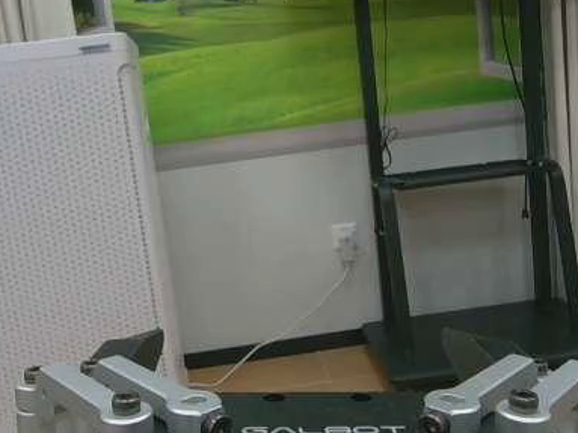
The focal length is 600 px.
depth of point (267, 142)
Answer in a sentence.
Its depth is about 6.4 ft.
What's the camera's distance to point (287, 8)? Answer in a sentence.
Its depth is about 6.1 ft.
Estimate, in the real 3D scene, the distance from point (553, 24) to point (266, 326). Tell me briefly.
~4.4 ft
